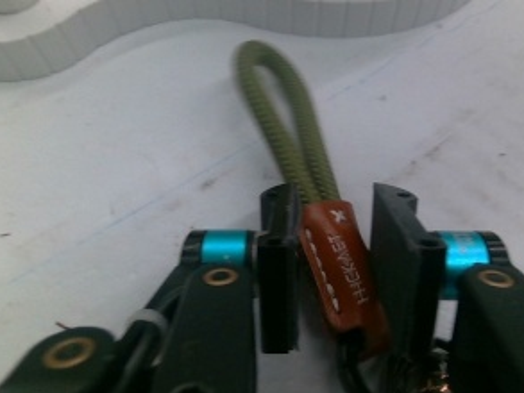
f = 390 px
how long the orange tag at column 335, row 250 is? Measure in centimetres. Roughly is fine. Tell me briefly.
It measures roughly 4cm.

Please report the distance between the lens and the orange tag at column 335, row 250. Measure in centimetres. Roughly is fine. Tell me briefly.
Roughly 9cm.

